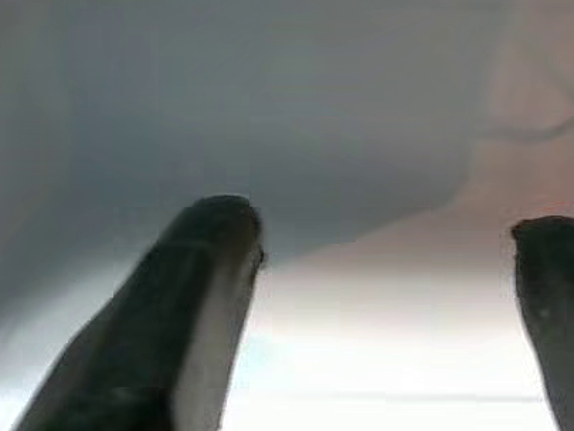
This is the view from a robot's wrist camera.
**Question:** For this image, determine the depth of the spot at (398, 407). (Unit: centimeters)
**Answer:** approximately 26 centimeters

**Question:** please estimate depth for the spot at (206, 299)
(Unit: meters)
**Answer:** approximately 0.07 meters

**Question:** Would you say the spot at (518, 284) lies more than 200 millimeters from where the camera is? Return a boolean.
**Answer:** false

